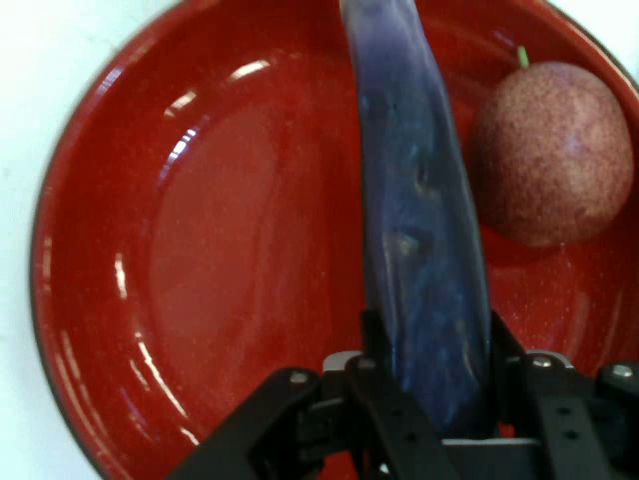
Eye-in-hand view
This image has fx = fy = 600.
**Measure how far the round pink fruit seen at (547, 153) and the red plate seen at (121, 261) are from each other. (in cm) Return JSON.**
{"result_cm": 17.2}

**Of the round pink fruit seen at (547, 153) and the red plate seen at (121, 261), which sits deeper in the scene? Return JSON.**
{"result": "red plate"}

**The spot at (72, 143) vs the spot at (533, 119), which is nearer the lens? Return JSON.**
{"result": "spot at (533, 119)"}

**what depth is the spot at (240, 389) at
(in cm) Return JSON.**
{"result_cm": 24.3}

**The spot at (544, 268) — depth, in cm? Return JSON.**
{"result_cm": 24.5}

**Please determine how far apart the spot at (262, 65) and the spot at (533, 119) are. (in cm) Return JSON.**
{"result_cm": 12.5}

